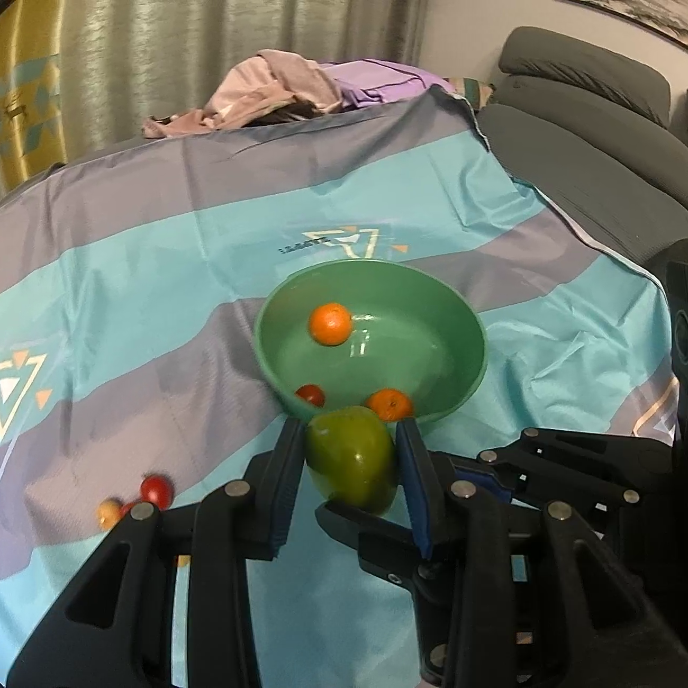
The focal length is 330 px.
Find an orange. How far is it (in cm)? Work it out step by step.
Pixel: (331, 323)
Edges: (308, 324), (352, 324)
Apparent size = 352 - 308 = 44 px
Real size ≈ 4.7 cm
Distance from the camera = focal length · real size / apparent size = 330 · 4.7 / 44 = 35.2 cm
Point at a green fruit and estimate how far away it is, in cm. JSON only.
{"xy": [349, 445], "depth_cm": 10.4}
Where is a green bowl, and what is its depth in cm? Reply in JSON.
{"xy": [416, 340], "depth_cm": 36.3}
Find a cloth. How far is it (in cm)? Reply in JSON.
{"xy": [272, 80], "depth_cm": 43.1}
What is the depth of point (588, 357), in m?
0.39
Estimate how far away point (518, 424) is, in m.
0.29
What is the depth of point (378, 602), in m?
0.17
